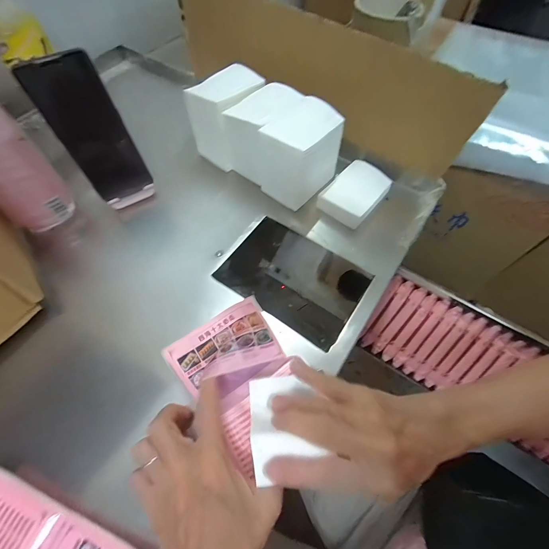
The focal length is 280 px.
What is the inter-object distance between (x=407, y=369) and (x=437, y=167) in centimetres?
29.2

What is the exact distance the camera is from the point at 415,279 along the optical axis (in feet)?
1.415

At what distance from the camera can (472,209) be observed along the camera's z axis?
51.8 cm

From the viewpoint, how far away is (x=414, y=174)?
418 millimetres

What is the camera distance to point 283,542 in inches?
15.82

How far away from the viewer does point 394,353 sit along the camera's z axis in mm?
405

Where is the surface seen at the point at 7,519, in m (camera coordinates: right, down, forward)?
(-0.216, 0.198, 0.225)

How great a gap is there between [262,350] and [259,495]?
120 mm

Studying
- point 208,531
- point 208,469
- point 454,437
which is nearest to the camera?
point 208,531

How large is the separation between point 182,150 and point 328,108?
246 mm

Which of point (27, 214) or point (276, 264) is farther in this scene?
point (276, 264)

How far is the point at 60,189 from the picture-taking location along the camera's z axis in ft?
1.248

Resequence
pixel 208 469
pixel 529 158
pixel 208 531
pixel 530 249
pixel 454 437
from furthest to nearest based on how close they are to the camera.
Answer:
pixel 530 249
pixel 529 158
pixel 454 437
pixel 208 469
pixel 208 531

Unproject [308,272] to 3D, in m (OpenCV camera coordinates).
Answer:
(0.064, -0.004, 0.521)

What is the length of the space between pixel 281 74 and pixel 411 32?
0.188 m

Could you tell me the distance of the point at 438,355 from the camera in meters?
0.383

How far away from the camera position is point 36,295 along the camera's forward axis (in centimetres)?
31.8

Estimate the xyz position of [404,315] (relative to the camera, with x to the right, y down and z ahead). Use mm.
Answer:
(186, 58, 396)

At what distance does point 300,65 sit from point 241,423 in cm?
47.5

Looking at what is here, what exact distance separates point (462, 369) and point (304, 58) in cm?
48.5

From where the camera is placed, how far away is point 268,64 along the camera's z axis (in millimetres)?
436

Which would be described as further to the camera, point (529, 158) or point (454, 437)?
point (529, 158)
